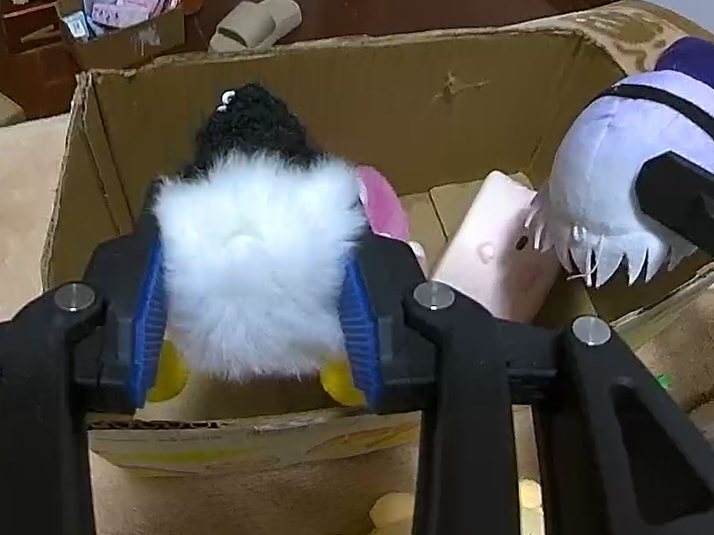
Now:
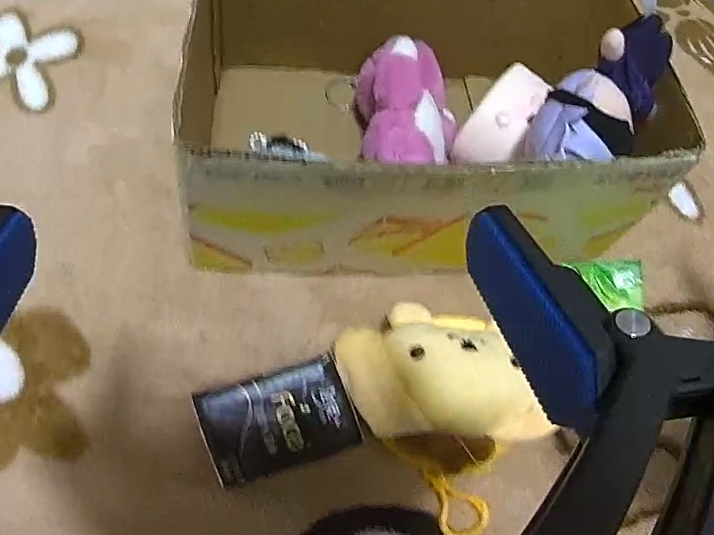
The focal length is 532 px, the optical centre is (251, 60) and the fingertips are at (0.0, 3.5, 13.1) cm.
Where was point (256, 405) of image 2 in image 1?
out of view
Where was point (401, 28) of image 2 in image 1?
[339, 158]
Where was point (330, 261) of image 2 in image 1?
[291, 462]
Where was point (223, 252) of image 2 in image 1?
[158, 470]
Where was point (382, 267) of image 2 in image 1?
[356, 456]
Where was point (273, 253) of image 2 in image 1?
[218, 467]
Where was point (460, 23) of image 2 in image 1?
[413, 133]
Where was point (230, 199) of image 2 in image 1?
[142, 449]
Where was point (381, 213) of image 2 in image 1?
[338, 434]
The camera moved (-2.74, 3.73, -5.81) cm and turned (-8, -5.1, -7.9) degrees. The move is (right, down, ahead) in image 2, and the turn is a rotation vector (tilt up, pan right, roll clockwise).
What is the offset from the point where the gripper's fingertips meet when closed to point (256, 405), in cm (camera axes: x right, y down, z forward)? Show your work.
Match in image 1: out of view, so can't triangulate
Depth by eye ~ 19.0 cm
Right of the camera ~ 0.2 cm
Down from the camera ~ 14.6 cm
From the fingertips = (right, down, depth) - fingertips = (0.2, 14.6, 19.0) - (0.0, 3.5, 13.1) = (0.2, 11.1, 5.9) cm
Is that point where the fingertips would close? no
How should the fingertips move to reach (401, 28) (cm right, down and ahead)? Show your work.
Match in image 1: (339, 158)
Lens distortion: small
With the camera's turn undone = (339, 158) rotated by (8, 5.1, 7.9) degrees = (377, 98)
Parallax in y = 98 - 28 = 70 px
Pixels from centre = 98 - 60 = 38 px
Depth = (focal length * move down - pixels from centre * move ahead) / parallax = (532 * 3.73 - 38 * (-5.81)) / 70 = (1984.36 - (-220.78)) / 70 = 2205.14 / 70 = 31.5 cm
Right of the camera ~ 9.1 cm
Down from the camera ~ -1.9 cm
From the fingertips = (right, down, depth) - fingertips = (9.1, -1.9, 31.5) - (0.0, 3.5, 13.1) = (9.1, -5.4, 18.4) cm
Is that point where the fingertips would close? no
